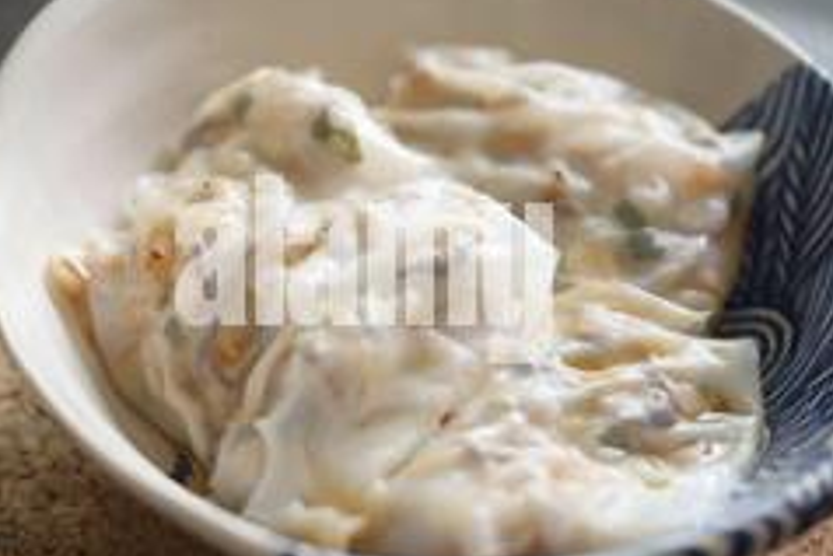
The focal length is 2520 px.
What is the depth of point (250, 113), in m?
0.467
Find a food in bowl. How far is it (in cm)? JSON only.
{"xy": [411, 319], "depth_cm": 41.6}
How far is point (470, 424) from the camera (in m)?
0.412
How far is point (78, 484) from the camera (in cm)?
45.4
